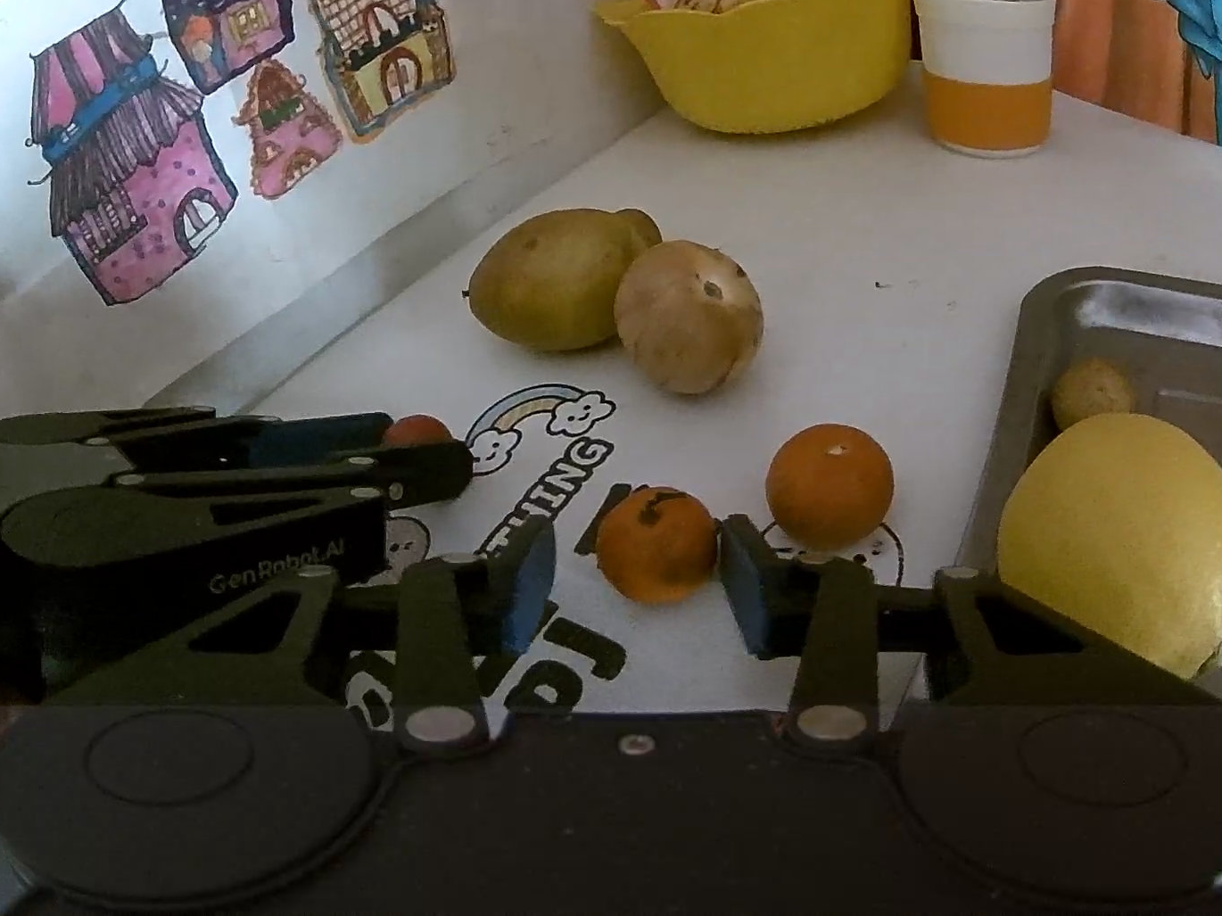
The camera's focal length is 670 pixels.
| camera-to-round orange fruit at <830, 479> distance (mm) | 156 |
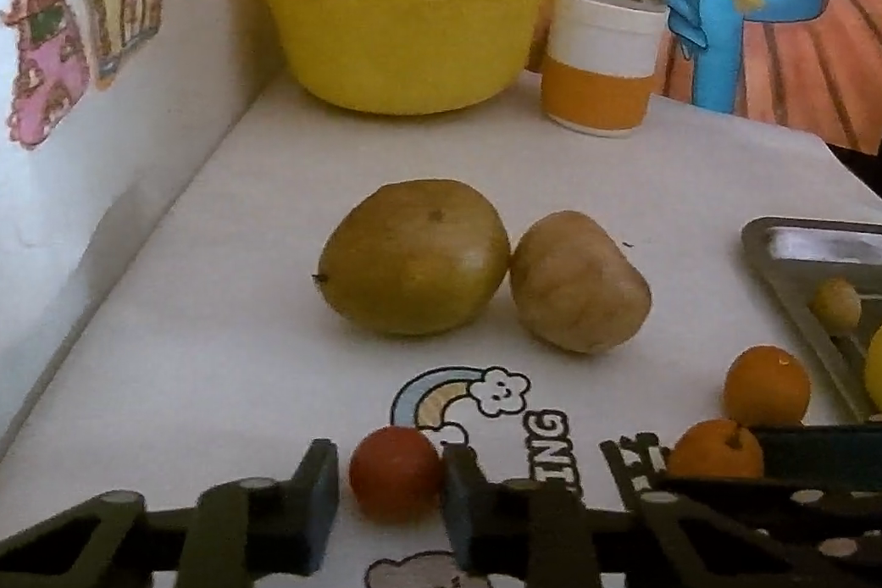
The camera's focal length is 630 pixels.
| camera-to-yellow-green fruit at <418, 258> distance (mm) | 196 |
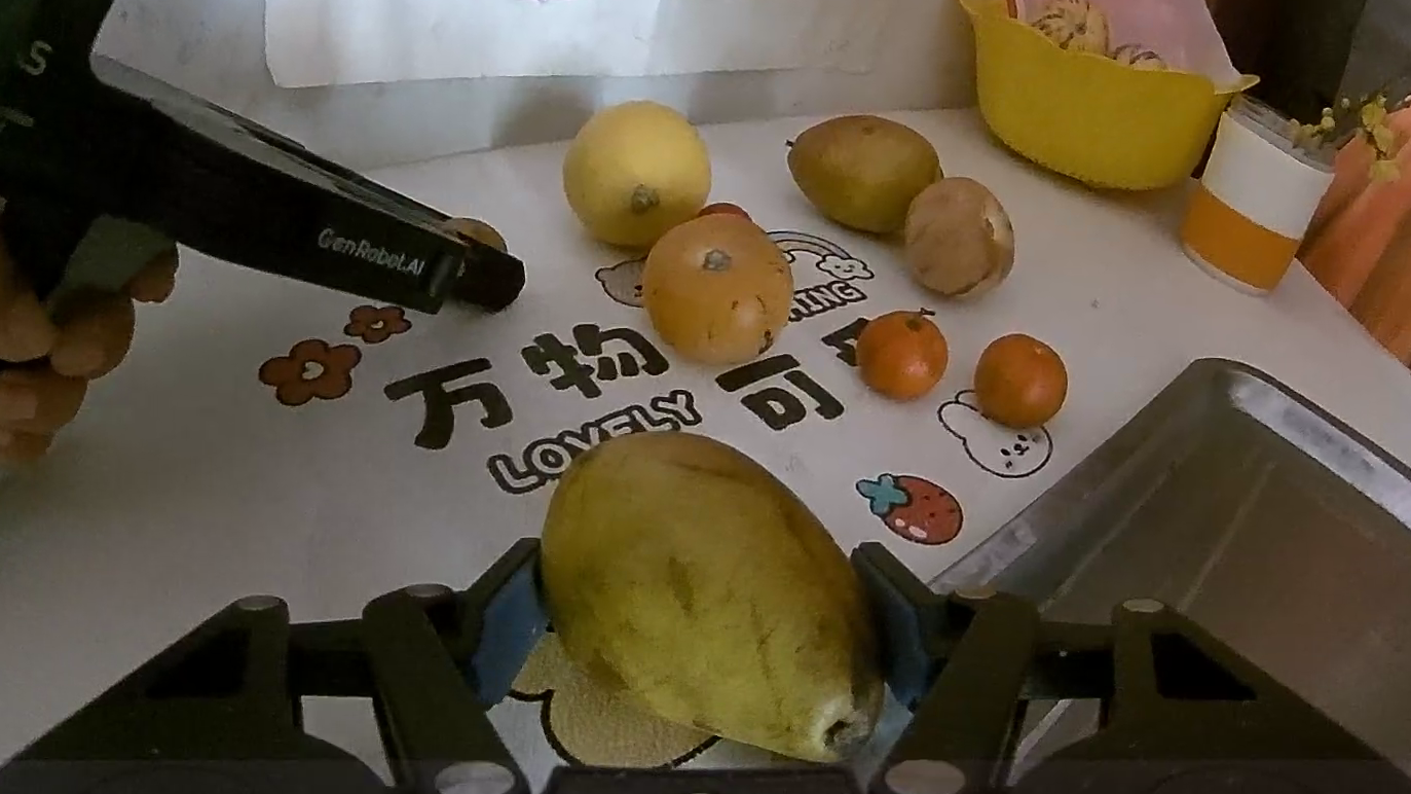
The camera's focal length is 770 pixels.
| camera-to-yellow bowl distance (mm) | 409 |
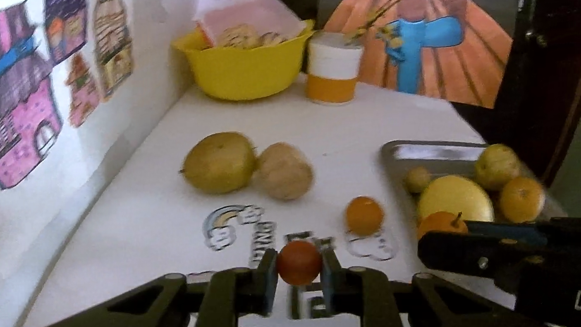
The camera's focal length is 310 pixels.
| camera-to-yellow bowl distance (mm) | 395 |
